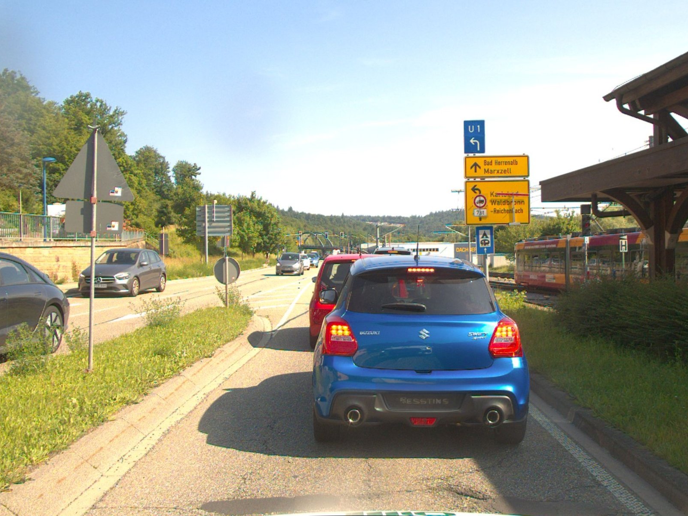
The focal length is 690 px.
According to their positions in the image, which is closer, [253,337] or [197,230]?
[253,337]

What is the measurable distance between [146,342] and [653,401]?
22.6ft

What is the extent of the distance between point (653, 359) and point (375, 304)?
16.2 ft

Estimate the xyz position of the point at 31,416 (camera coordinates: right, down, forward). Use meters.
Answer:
(-2.51, 1.21, 5.65)

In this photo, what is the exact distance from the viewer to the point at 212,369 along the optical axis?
8.75 m

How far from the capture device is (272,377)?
8.69 meters

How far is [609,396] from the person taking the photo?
255 inches

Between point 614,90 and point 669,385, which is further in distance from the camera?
point 614,90

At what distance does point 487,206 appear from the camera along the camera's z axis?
1914 centimetres

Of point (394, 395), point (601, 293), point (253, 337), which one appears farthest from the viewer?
point (253, 337)

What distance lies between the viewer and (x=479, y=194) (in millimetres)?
19146

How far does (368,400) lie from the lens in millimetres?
5203

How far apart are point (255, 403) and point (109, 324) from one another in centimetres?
838

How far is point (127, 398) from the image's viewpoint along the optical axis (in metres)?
6.32

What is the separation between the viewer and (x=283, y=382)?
8.35 meters

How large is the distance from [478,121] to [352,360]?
15.2 metres

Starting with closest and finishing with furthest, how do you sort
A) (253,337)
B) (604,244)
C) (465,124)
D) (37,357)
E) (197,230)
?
(37,357), (253,337), (465,124), (604,244), (197,230)

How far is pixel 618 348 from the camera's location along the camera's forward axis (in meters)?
9.71

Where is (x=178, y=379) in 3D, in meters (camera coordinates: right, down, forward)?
(-1.81, 1.27, 7.66)

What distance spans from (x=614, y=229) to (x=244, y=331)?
28261mm

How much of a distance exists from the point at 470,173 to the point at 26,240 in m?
17.5

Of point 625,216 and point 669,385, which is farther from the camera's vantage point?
point 625,216

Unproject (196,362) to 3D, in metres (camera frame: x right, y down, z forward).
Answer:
(-1.85, 1.25, 8.74)
